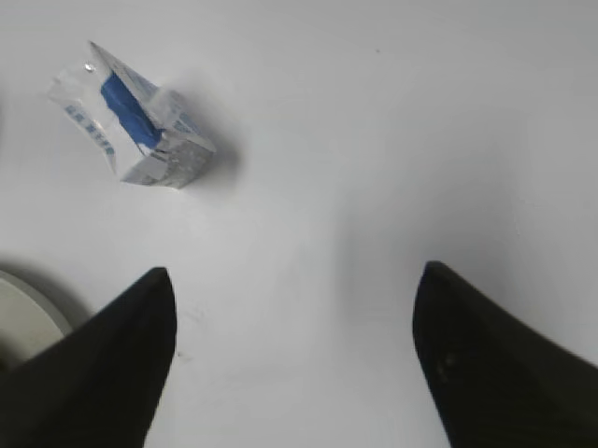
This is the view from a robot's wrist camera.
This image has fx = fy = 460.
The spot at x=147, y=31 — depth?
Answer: The depth is 322 millimeters.
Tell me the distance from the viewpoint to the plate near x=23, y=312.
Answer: I'd say 310 millimeters.
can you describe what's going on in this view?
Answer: the camera looks down at a mostly empty, pale surface, with two blurry dark gripper fingers at the bottom. a small blue and white carton sits toward the upper left, and part of a round, light-coloured object shows at the left edge.
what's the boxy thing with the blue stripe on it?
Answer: it looks like a small milk carton, mostly white with blue markings.
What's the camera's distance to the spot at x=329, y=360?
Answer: 321 millimeters.
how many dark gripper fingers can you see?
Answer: there are two dark gripper fingers at the bottom of the view.
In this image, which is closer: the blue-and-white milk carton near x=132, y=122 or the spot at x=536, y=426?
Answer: Pretty sure it's the spot at x=536, y=426.
